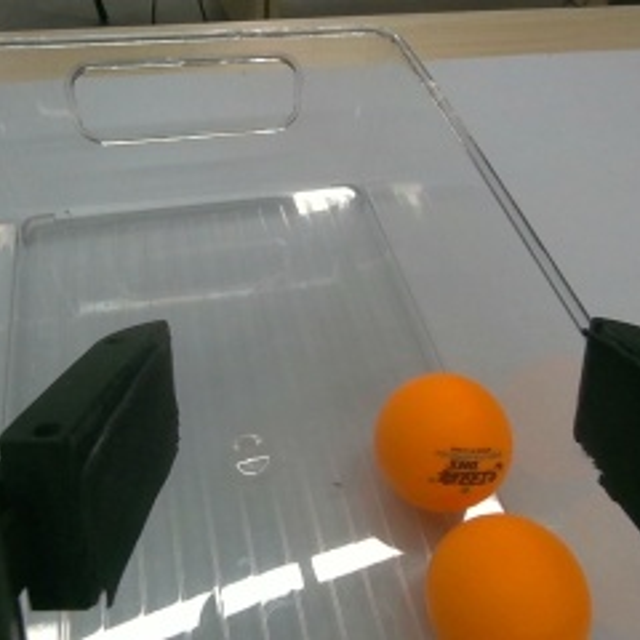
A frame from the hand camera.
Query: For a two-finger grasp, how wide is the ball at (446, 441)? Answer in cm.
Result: about 3.8 cm
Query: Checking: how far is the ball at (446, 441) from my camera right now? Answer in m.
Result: about 0.156 m
